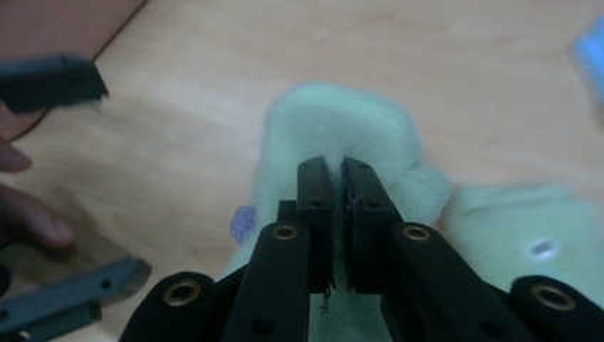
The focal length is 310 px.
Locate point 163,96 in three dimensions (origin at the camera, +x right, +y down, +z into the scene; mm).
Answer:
(-103, -56, 230)

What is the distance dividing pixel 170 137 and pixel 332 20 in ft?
0.514

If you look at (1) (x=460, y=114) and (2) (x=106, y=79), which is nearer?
(1) (x=460, y=114)

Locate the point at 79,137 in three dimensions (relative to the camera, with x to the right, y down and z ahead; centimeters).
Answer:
(-15.9, -2.4, 22.0)

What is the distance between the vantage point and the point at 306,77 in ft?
0.746

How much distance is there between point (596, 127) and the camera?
19.3 cm

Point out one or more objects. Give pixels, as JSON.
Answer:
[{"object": "pale green glove", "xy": [342, 134]}]

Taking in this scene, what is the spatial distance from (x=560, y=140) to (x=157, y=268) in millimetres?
257

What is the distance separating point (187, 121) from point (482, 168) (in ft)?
0.645

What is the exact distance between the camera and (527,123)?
0.199m

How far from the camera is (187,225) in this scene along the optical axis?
187 millimetres

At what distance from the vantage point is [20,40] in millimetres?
197

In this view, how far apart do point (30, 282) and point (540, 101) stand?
33.7 centimetres

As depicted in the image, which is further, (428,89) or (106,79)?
(106,79)

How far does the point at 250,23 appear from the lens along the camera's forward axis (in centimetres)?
25.6

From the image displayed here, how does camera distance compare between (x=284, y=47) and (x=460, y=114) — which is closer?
(x=460, y=114)

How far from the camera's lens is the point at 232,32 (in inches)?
9.97

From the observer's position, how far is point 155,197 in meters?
0.197
